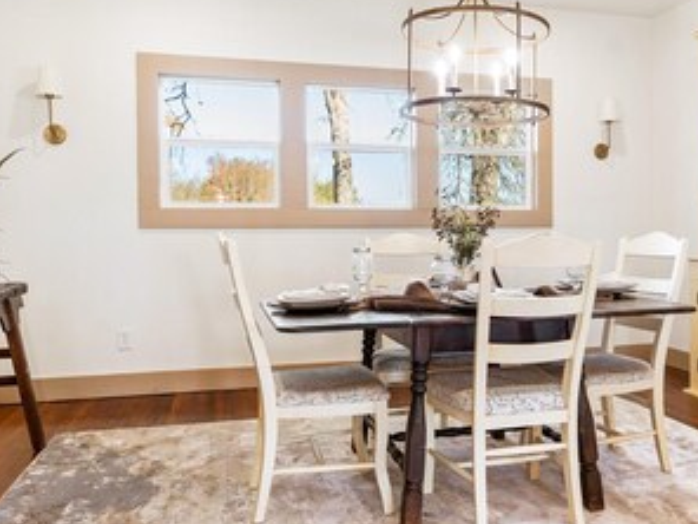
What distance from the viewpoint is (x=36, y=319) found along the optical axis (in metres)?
4.61

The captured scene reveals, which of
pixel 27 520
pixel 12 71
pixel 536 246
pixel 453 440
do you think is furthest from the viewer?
pixel 12 71

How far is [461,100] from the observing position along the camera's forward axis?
2618mm

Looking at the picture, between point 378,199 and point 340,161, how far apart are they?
381 mm

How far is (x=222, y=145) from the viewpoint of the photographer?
4.86m

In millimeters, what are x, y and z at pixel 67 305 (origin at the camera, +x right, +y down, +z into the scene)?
(-1740, 266, 4639)

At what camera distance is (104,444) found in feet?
12.0

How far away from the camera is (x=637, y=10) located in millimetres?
5154

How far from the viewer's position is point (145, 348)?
4.73 m

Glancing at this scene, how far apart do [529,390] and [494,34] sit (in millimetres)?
3346

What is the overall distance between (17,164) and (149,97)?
2.90 ft

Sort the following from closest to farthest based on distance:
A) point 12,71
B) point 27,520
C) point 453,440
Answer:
point 27,520, point 453,440, point 12,71

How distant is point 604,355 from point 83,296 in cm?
324

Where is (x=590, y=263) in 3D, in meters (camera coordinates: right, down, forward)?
(0.84, 0.00, 2.32)

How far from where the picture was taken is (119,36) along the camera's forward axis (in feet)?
15.2

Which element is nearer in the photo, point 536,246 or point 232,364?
point 536,246

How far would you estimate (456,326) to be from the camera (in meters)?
2.50

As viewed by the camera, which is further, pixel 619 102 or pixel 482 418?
pixel 619 102

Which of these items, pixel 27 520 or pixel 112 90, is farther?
pixel 112 90

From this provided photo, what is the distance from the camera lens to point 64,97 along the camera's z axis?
4.59 meters

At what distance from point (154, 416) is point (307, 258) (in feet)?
4.62

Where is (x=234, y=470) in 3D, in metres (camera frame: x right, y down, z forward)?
(-0.48, 0.91, 3.18)

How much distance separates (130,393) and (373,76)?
2662mm
